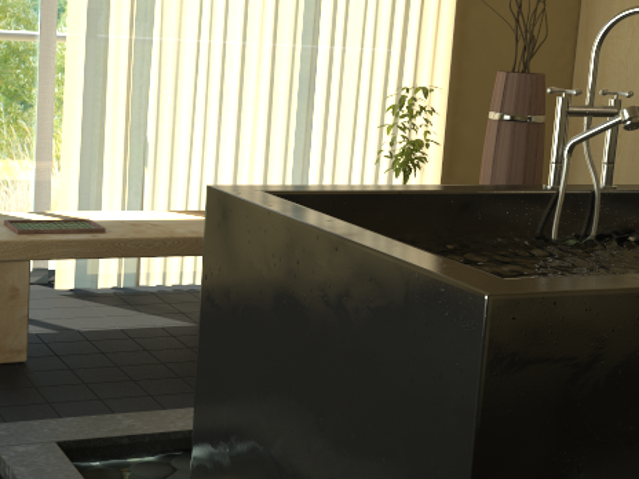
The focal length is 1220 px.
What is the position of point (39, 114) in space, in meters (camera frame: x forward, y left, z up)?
(4.81, 1.12, 0.50)

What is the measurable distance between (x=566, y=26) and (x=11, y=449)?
3723 millimetres

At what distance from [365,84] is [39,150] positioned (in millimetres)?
1419

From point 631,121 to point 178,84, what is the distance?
2.35m

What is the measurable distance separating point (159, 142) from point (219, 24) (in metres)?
0.54

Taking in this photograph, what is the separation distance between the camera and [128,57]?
15.5 feet

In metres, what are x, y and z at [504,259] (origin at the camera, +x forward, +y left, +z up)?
(2.71, -0.40, -0.04)

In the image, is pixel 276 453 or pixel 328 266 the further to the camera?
pixel 276 453

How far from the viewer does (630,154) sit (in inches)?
215

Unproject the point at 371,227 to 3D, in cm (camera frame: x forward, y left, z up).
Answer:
(282, -12, 3)

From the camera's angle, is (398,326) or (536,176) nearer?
(398,326)

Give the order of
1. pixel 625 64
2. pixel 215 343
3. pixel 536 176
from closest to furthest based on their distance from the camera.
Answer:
pixel 215 343
pixel 536 176
pixel 625 64

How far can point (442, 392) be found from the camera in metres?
1.90

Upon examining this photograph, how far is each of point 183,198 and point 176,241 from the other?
3.28 ft

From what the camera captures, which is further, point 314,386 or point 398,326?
point 314,386

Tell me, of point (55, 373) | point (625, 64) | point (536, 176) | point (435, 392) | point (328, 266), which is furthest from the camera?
point (625, 64)

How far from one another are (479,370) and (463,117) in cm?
384

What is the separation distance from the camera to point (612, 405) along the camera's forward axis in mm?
1940

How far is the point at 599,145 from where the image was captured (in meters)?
5.64

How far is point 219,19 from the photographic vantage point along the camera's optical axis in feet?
16.0

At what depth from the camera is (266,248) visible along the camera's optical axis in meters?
2.44

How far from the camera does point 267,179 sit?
16.7ft

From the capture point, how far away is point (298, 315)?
2.33 meters
